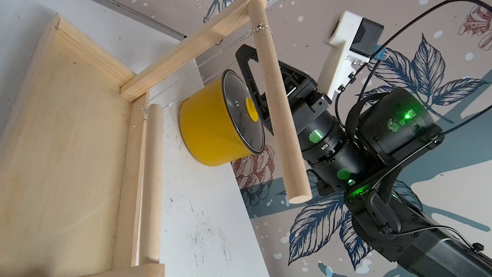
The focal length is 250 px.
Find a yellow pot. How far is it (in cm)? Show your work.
Location: (220, 120)
Opposite edges: (204, 87), (235, 159)
Size in pixels = sqrt((235 - 204)**2 + (159 - 87)**2) = 78 px
True size ~ 14.6 cm
Distance from the camera = focal length * true size / size in pixels = 250 * 14.6 / 78 = 46.8 cm
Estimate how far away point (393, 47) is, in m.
0.502
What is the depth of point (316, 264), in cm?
64.8
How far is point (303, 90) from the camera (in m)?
0.262
